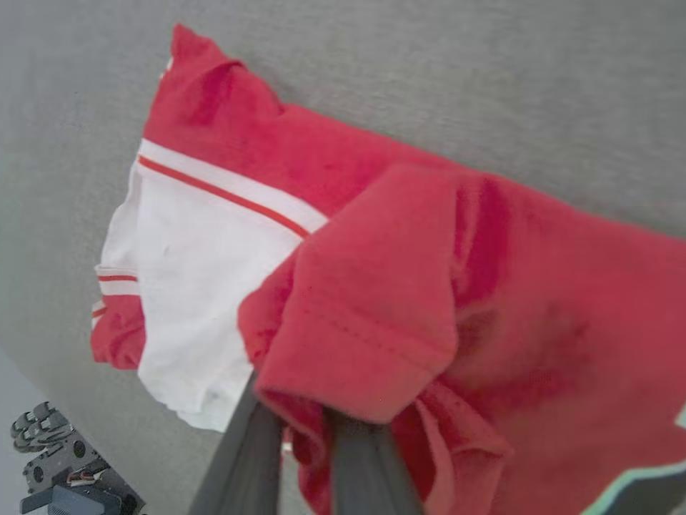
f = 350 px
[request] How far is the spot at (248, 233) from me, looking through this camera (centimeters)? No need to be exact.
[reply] Looks like 16 centimeters.
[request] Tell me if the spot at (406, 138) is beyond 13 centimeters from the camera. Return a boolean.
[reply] True
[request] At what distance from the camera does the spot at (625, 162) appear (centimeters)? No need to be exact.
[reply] The depth is 14 centimeters.
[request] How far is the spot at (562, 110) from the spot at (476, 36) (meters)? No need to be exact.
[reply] Just about 0.05 meters.
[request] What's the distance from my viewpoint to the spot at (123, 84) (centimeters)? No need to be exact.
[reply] Maybe 21 centimeters.
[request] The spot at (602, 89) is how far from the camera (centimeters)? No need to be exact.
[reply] About 15 centimeters from the camera.
